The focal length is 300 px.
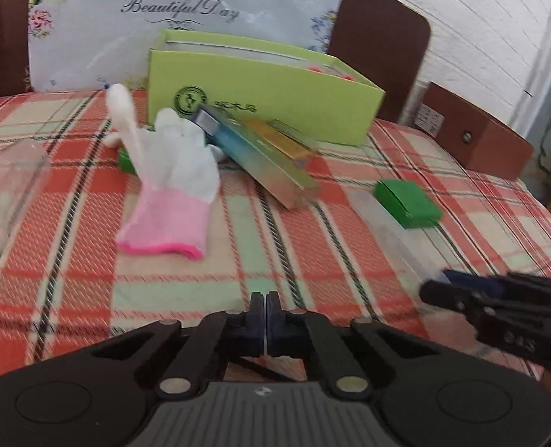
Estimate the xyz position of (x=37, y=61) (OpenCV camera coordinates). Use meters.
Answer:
(-0.361, -0.252, 0.298)

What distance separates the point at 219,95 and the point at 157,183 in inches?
5.50

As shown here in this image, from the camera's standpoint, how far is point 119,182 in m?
0.222

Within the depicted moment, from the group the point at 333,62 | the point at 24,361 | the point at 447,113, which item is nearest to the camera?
the point at 24,361

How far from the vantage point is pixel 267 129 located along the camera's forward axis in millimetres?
305

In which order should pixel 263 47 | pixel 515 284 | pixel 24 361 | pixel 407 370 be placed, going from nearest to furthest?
pixel 407 370 → pixel 24 361 → pixel 515 284 → pixel 263 47

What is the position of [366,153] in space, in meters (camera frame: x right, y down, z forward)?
(0.125, -0.095, 0.390)

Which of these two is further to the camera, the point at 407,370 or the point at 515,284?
the point at 515,284

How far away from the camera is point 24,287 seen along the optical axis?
13.1cm

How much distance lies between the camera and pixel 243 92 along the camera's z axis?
0.981 feet

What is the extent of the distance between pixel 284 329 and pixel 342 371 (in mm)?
37

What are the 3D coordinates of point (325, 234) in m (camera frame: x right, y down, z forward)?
(0.041, 0.009, 0.240)

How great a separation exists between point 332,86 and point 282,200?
169 mm

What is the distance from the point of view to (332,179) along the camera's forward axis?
1.022 ft

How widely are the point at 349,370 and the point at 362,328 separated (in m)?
0.026

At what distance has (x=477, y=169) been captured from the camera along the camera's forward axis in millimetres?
490

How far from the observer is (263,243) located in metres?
0.212

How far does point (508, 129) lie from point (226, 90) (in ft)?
2.389

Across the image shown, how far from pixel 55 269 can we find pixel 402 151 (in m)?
0.463

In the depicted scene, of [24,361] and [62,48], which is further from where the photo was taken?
[62,48]

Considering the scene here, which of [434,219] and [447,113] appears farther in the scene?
[447,113]

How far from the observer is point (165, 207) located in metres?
0.203

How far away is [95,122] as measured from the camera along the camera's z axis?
27.7cm
